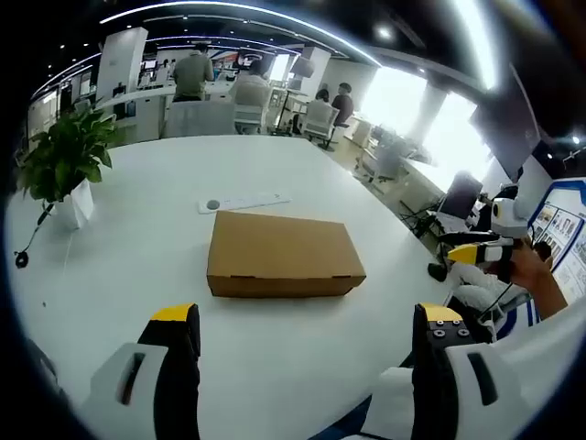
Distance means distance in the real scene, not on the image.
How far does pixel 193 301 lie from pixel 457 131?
4791mm

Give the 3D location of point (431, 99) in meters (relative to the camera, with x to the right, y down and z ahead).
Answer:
(2.987, -2.890, 3.022)

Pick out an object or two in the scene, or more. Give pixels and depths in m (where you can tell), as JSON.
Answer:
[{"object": "round white table", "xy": [138, 248], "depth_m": 0.324}, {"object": "shut brown cardboard shoe box", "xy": [279, 252], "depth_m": 0.341}, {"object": "flat white strip", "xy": [243, 203], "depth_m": 0.549}, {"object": "cable", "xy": [21, 260]}, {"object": "potted plant", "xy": [64, 160]}]

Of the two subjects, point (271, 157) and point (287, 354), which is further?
point (271, 157)

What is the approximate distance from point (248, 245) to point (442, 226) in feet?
2.42

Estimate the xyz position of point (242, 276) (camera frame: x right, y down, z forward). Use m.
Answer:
(-0.095, 0.082, 0.287)

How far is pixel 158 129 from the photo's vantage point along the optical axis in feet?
7.19

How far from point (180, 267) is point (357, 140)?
190.96 inches

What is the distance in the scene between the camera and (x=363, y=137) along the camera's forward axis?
4222 millimetres

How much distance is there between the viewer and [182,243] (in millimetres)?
385

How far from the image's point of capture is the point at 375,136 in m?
3.95

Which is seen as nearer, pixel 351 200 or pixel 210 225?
pixel 210 225

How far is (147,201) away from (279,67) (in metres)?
5.45

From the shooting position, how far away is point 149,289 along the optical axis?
278mm

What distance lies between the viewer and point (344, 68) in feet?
14.49

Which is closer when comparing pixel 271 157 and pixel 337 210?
pixel 337 210

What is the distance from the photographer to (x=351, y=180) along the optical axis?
902mm

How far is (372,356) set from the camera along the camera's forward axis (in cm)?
32.0
